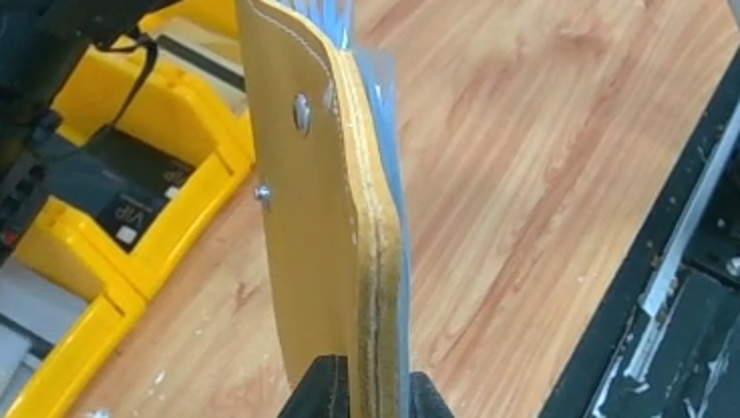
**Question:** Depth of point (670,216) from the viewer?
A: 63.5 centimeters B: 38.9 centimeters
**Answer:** A

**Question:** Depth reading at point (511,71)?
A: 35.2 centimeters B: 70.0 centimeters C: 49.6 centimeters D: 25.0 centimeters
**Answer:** B

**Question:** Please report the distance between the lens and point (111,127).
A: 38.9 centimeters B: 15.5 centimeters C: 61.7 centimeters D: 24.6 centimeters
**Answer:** C

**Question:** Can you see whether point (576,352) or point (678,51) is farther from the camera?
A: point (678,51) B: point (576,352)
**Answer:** A

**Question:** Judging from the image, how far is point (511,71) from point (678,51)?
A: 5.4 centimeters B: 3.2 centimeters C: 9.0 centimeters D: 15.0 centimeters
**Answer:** D

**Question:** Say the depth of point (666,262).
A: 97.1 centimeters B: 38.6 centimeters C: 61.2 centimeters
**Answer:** C

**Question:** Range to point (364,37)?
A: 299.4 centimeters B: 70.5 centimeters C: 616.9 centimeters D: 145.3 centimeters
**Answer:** B

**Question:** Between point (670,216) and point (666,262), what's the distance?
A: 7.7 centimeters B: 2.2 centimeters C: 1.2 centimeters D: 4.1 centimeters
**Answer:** D

